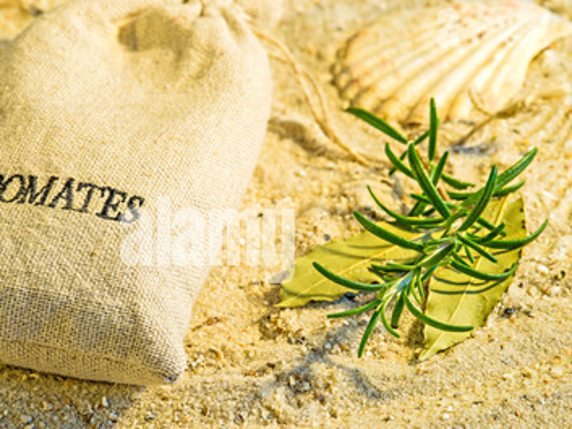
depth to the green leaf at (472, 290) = 31.4 cm
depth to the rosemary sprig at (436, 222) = 30.9 cm
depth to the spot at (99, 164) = 30.8 cm
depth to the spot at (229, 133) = 32.6 cm
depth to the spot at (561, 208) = 34.3 cm
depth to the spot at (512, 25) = 40.2 cm
